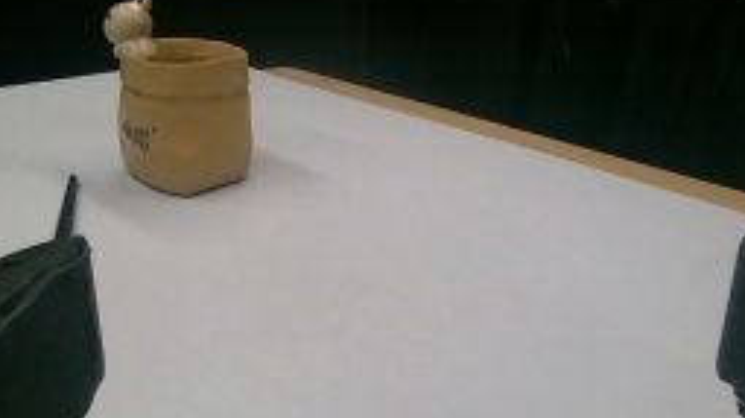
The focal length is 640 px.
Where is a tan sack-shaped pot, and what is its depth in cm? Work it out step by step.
Pixel: (182, 115)
Opposite edges: (122, 101), (249, 83)
Size in the image = sqrt((249 - 122)^2 + (101 - 83)^2) = 128 px
Actual size ≈ 7.3 cm
Depth = focal length * actual size / size in the image = 640 * 7.3 / 128 = 36.5 cm
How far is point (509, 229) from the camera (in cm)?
35.0
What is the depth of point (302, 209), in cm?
36.1
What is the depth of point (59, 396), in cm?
7.7
